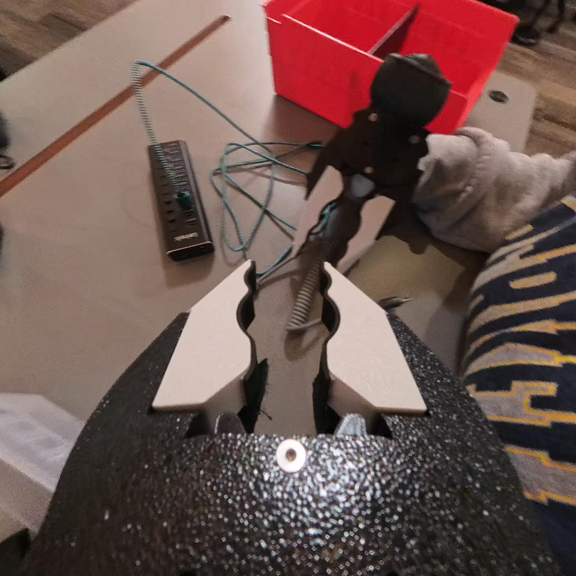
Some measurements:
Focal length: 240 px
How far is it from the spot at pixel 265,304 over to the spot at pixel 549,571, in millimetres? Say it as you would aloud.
two hundred forty-six millimetres

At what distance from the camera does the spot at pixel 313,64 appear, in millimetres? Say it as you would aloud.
three hundred twenty-four millimetres

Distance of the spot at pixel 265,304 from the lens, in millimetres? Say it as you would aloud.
two hundred seventy-five millimetres

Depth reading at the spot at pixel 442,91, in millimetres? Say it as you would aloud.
one hundred thirty-six millimetres

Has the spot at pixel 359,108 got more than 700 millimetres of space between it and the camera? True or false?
false

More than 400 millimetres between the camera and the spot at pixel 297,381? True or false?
false

